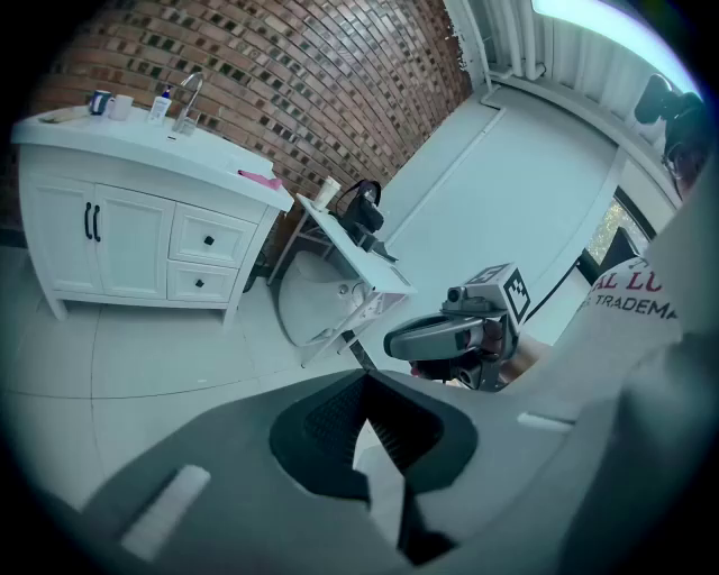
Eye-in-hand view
Q1. What's the distance to pixel (436, 172) from the camera position? Reply in plain English.
A1. Approximately 148.8 centimeters.

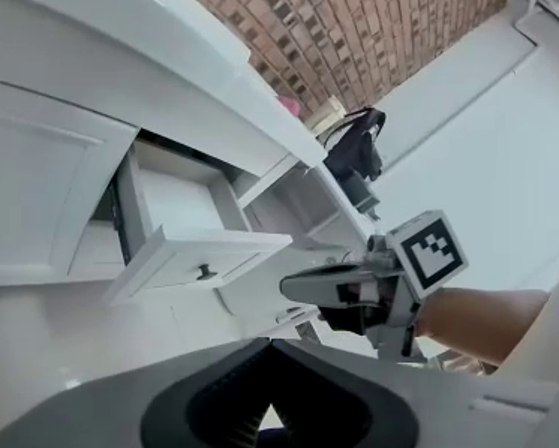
Q2. What's the distance to pixel (283, 141) from the camera position? Reply in plain English.
A2. Approximately 45.6 centimeters.

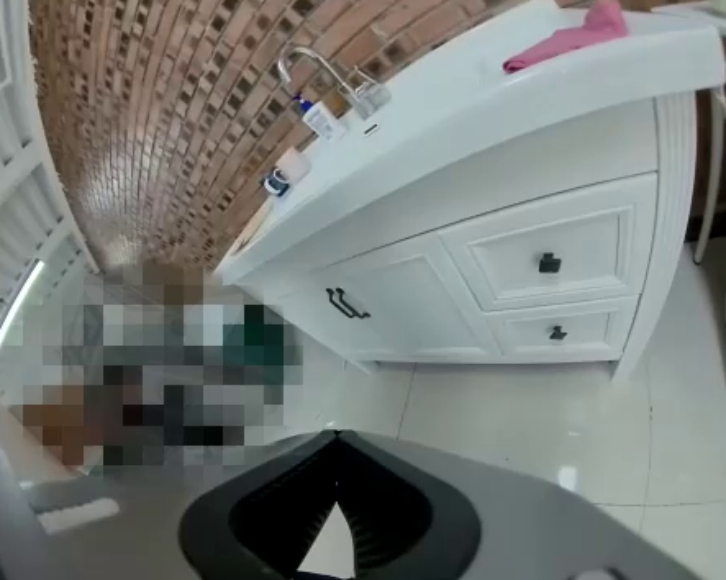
Q3. What's the distance to pixel (525, 112) from the camera position? Reply in plain English.
A3. Approximately 19.3 centimeters.

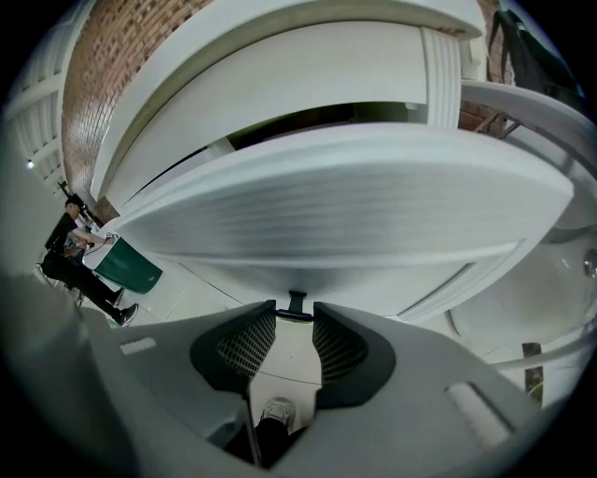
Q4. What's the distance to pixel (240, 132) from the camera position? Reply in plain English.
A4. Approximately 17.9 centimeters.

